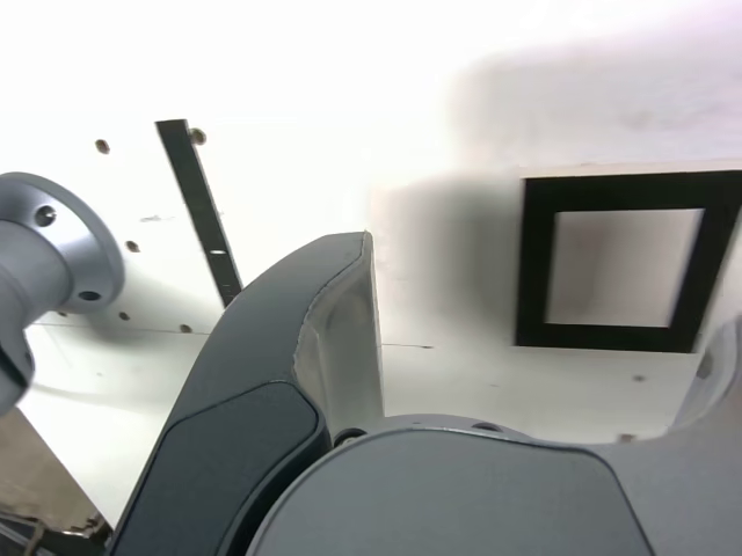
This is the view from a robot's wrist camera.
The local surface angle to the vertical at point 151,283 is 90°.
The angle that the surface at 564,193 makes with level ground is 1°.
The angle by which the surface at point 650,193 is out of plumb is 90°.
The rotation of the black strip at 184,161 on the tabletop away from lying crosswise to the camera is 82°.
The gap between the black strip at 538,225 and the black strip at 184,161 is 17.2 cm.
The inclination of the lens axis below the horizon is 54°.
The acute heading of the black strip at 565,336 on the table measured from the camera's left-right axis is 7°.
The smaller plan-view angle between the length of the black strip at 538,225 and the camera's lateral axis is 82°.
